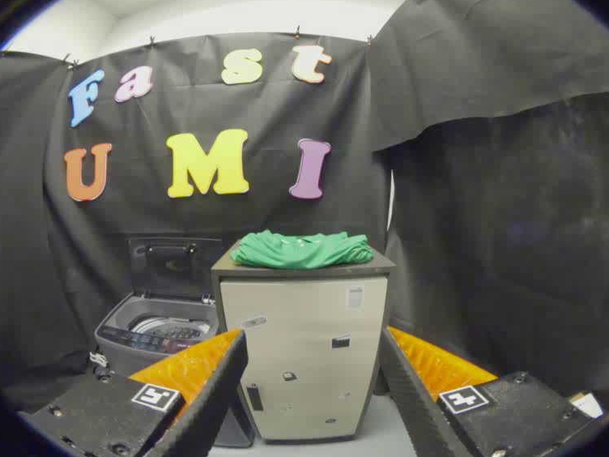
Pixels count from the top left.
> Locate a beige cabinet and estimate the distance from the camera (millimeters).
(304,357), 536 millimetres
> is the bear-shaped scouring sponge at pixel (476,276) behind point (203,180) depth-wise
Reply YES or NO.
Not found.
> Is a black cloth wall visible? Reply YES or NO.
YES.
